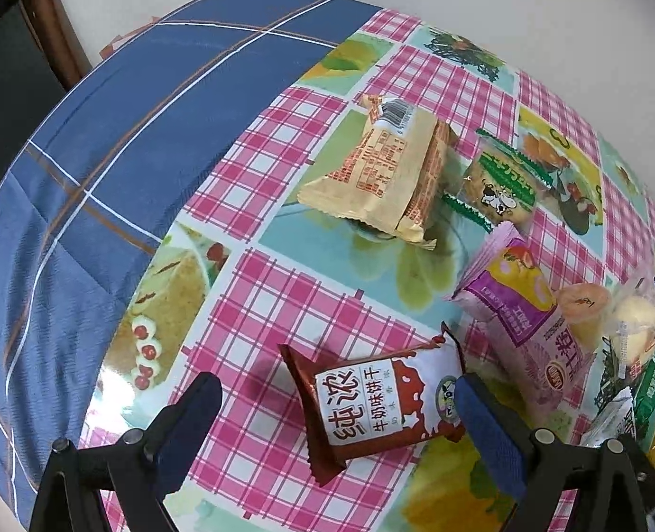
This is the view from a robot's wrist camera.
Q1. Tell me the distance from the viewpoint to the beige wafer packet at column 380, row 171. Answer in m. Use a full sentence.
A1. The range from the camera to the beige wafer packet at column 380, row 171 is 0.122 metres.

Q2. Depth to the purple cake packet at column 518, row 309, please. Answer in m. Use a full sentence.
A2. The z-distance from the camera to the purple cake packet at column 518, row 309 is 0.108 metres.

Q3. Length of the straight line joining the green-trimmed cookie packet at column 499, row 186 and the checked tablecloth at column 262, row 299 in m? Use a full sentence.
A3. The green-trimmed cookie packet at column 499, row 186 and the checked tablecloth at column 262, row 299 sit about 0.149 metres from each other.

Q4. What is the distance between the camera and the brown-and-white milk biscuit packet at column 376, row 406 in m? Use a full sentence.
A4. From where the picture was taken, the brown-and-white milk biscuit packet at column 376, row 406 is about 0.104 metres away.

